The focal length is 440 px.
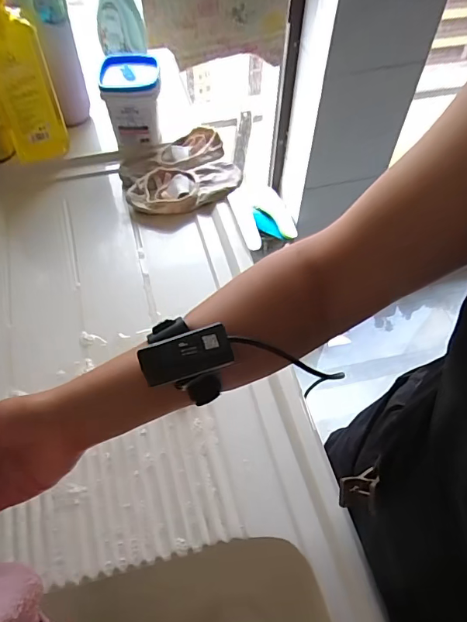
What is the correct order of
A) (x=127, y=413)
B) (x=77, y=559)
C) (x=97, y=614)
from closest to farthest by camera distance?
(x=127, y=413) < (x=77, y=559) < (x=97, y=614)

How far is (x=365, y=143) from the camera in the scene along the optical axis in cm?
130.3

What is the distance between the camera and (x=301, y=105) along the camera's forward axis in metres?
1.396

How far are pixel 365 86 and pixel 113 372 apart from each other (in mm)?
1049

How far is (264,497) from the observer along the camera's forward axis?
46.4cm

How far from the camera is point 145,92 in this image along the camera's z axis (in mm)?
736

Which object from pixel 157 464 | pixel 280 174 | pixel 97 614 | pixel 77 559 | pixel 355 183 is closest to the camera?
pixel 77 559

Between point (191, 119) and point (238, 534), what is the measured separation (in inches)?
53.27

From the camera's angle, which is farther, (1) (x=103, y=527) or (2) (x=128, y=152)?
(2) (x=128, y=152)

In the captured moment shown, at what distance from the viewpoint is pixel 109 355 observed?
22.47 inches

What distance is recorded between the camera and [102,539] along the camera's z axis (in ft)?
1.422

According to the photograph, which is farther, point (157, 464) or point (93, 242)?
point (93, 242)

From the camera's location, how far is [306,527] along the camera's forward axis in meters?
0.441

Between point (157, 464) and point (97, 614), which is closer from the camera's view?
point (157, 464)

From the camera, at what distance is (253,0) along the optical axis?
1040 mm

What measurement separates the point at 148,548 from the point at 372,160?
123.4 cm

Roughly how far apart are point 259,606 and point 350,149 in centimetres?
113.6

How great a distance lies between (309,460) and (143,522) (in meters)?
0.202

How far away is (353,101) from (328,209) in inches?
12.10

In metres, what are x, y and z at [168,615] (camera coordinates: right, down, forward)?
(-0.095, 0.445, 0.567)

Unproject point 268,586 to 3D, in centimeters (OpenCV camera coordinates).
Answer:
(5.3, 42.4, 61.0)

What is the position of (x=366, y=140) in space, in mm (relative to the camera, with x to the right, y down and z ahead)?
(346, -427, 1297)

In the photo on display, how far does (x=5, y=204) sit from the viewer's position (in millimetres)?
753
